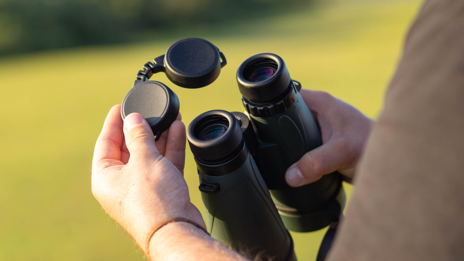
further back: the black rubber lens cap at (193, 62) or the spot at pixel (414, 222) - the black rubber lens cap at (193, 62)
distance from camera to the binocular lens at (211, 128) - 30.6 cm
front-most of the rubber armored barrel at (287, 143), the spot at pixel (458, 207) - the spot at pixel (458, 207)
camera depth of the purple coated lens at (212, 131) - 30.6 cm
